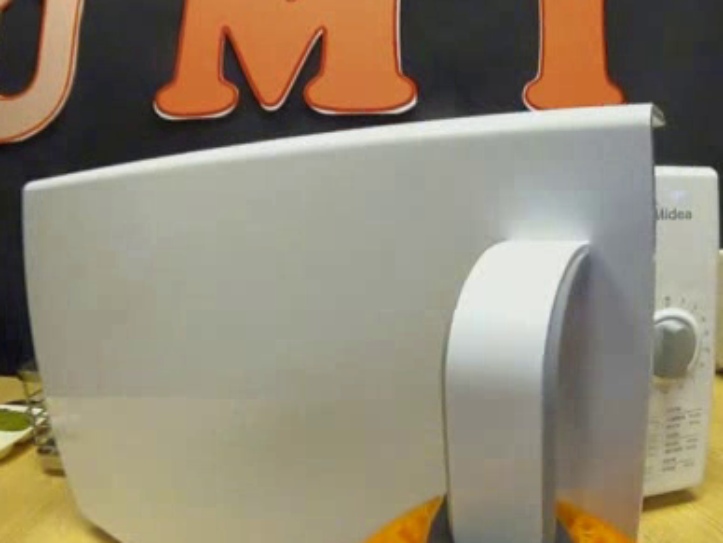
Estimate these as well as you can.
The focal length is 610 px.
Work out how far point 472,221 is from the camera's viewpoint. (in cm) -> 13.3 centimeters.
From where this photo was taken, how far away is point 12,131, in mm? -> 741 millimeters.
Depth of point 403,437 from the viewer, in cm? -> 14.7 centimeters.
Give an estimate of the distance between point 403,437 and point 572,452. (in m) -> 0.043 meters.
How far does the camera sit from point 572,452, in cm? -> 13.5 centimeters.
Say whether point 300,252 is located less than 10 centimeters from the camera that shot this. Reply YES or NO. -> NO.
